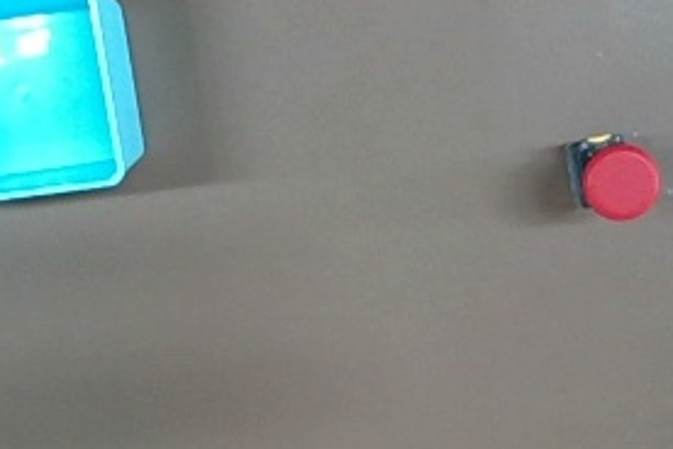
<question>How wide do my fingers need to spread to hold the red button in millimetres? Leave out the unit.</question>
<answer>38</answer>
